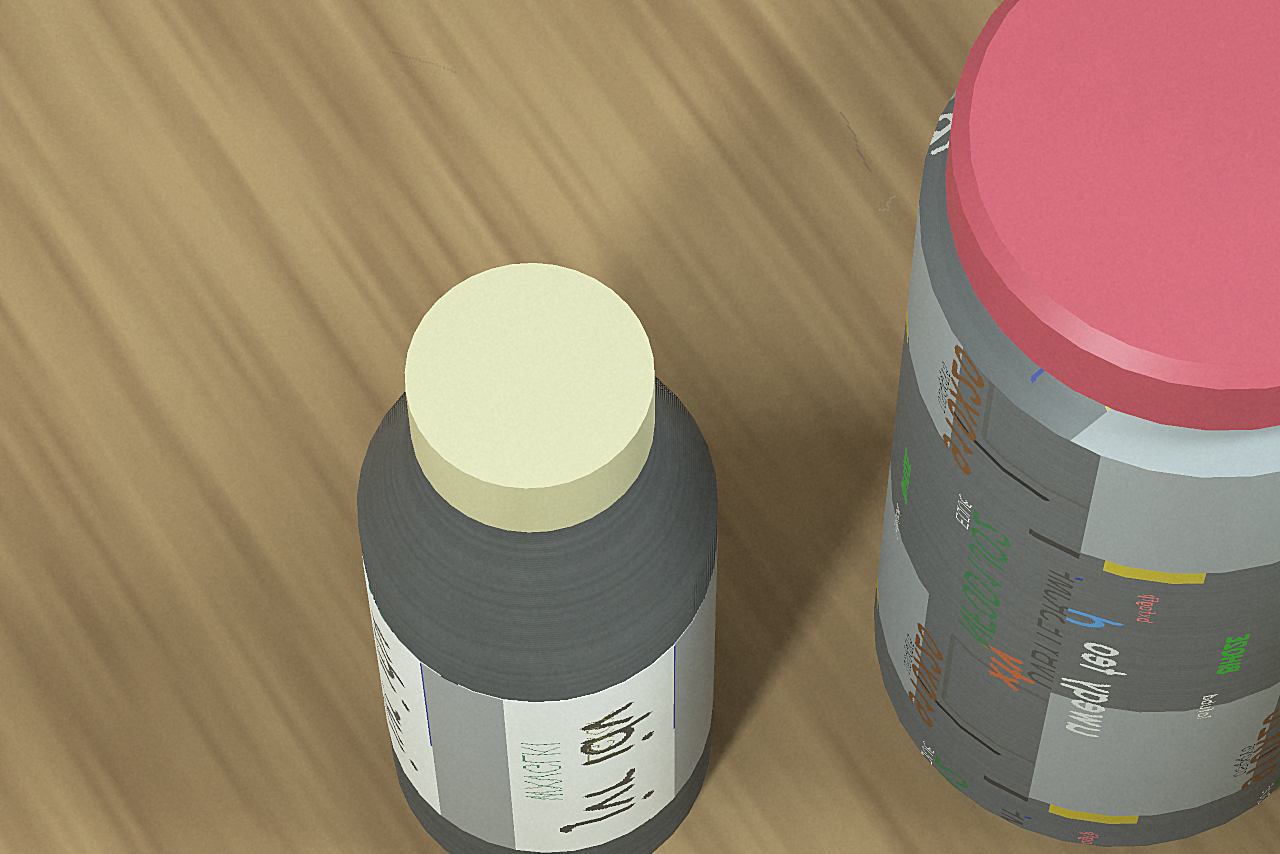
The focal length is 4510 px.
Please give distance of point (517, 84) from the bottle at (541, 573). Measure in centimeters. Format: JSON
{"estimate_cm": 15.9}

Please give distance of point (1201, 690) from point (1253, 226). Measure in centimeters. Format: JSON
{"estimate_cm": 9.0}

Please give distance of point (569, 726) from point (431, 457). Measure in centimeters. Format: JSON
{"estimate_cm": 5.8}

Please give distance of point (457, 165) from point (483, 331). Measure in centimeters. Format: JSON
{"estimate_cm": 14.9}

Checking: how far is the bottle at (541, 573) from my camera right now? Measure in centimeters. Format: JSON
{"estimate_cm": 55.4}

